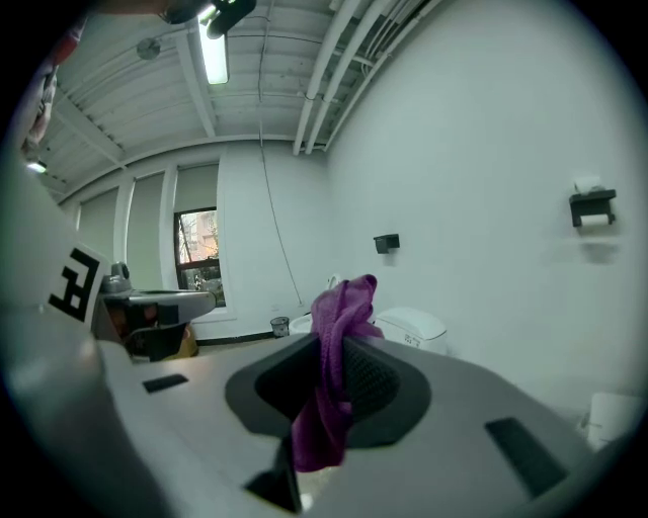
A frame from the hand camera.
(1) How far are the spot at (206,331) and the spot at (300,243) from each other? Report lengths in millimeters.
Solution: 1718 millimeters
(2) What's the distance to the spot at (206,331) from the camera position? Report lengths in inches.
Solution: 60.2 inches
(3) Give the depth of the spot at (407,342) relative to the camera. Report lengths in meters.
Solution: 0.629 meters
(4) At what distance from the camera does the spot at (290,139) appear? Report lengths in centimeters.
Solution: 181.8 centimeters
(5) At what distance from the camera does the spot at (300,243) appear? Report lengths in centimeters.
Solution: 198.1 centimeters
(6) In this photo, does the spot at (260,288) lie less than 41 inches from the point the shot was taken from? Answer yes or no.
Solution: No
